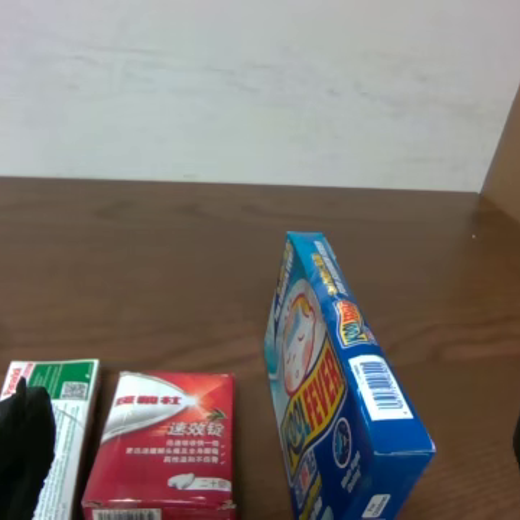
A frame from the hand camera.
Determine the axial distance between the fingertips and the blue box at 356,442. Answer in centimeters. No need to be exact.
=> 7 centimeters
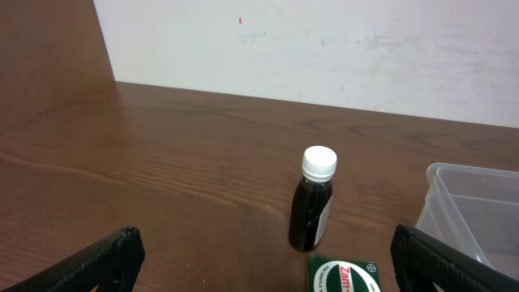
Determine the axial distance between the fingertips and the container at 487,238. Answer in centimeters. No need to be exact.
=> 14 centimeters
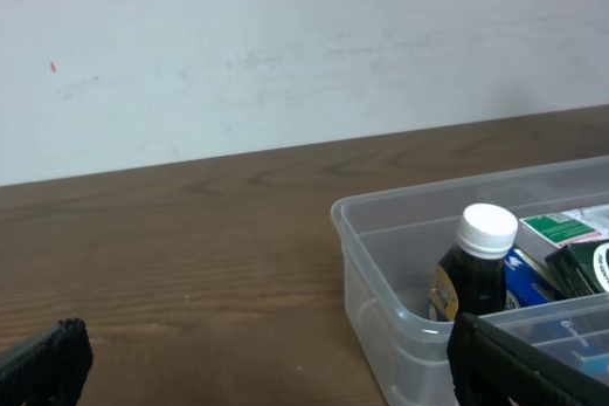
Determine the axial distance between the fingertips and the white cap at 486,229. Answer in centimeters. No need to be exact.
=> 11 centimeters
